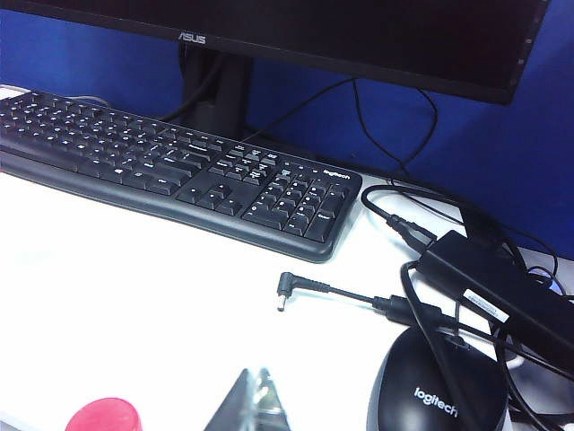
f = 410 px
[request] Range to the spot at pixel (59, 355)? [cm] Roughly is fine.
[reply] 22 cm.
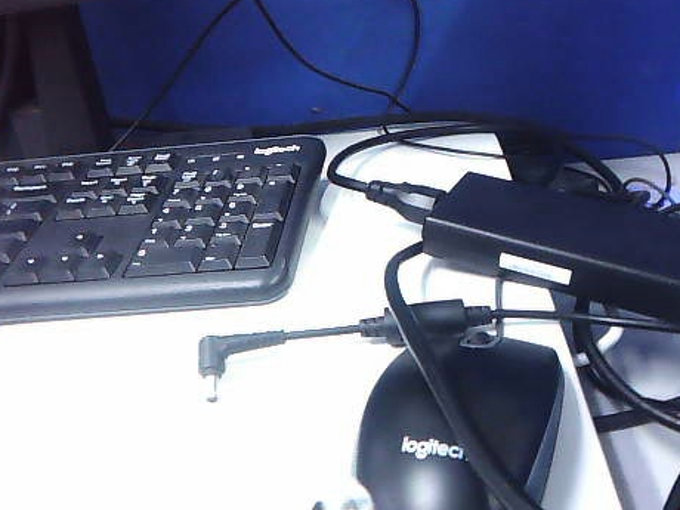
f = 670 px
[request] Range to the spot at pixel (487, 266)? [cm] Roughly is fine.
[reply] 32 cm.
